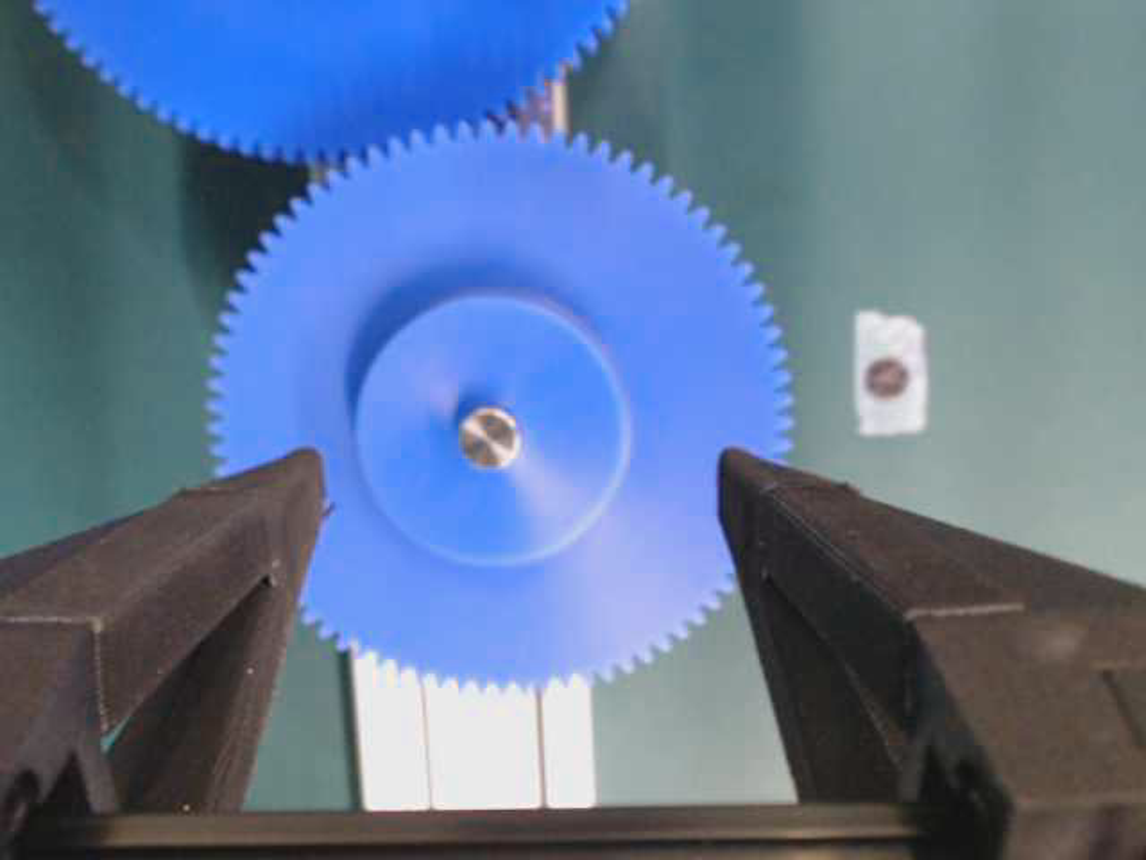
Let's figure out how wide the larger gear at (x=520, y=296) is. Approximately 11.9 centimetres
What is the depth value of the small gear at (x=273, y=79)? Approximately 24.1 centimetres
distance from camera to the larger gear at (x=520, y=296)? Approximately 22.6 centimetres
